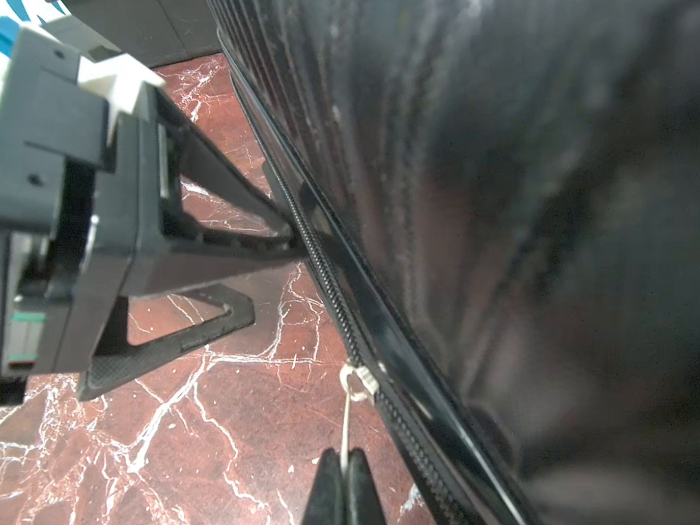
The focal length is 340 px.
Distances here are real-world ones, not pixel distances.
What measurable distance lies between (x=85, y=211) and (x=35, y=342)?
3.8cm

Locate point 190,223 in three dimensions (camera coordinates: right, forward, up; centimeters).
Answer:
(-4.5, 9.5, 1.0)

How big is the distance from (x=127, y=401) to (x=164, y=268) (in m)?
0.216

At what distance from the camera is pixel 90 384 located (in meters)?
0.124

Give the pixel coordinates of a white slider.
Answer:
(359,382)

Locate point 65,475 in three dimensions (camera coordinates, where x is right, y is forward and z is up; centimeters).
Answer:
(-19.4, 22.5, -13.6)

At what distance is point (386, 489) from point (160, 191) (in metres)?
0.179

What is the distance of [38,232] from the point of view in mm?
69

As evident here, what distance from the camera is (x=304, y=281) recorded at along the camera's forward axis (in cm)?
26.6

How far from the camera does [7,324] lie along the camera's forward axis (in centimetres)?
8.5

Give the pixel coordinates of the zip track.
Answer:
[336, 297]

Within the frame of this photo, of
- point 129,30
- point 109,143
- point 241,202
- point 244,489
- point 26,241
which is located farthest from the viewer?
point 129,30

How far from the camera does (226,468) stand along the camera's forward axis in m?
0.207

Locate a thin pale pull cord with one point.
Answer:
(344, 419)

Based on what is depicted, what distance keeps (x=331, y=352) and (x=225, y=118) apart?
0.306 metres

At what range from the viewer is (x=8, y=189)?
0.213 ft

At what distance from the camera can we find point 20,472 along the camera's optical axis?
232mm

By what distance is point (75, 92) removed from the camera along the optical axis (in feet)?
0.296

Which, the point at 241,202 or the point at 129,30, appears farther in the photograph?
the point at 129,30

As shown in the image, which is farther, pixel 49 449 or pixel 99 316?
pixel 49 449
